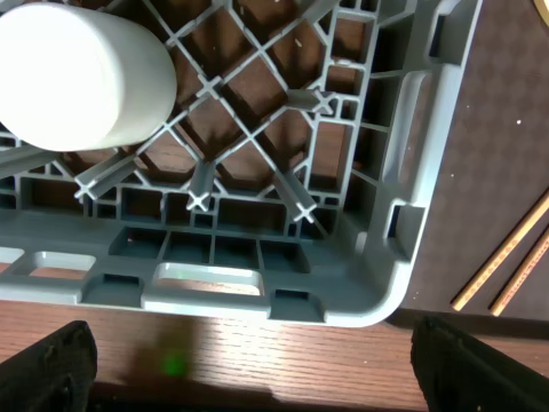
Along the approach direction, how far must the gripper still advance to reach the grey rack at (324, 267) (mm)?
125 millimeters.

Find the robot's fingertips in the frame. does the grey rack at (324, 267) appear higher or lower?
Higher.

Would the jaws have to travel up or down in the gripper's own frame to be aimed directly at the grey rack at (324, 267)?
Down.

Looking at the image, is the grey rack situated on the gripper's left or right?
Right.

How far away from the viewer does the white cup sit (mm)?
145 millimeters.

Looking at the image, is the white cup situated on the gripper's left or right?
Left.

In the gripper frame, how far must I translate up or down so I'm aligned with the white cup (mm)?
55 millimeters up.

